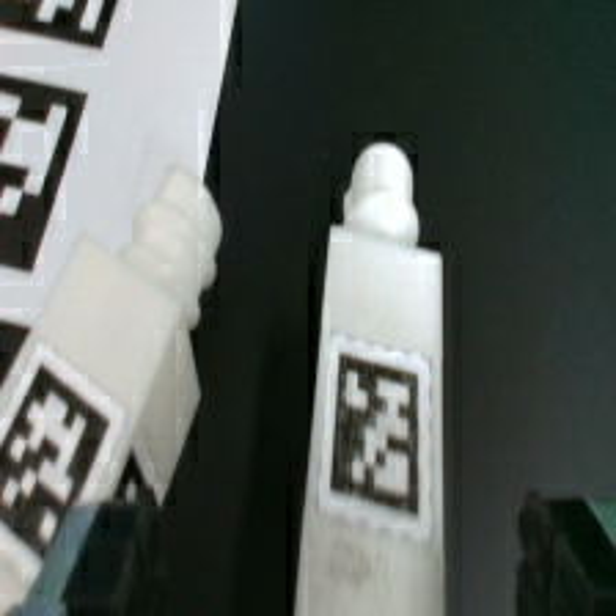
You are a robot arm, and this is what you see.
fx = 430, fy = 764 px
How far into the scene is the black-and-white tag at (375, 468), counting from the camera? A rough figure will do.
I'd say 0.10 m.
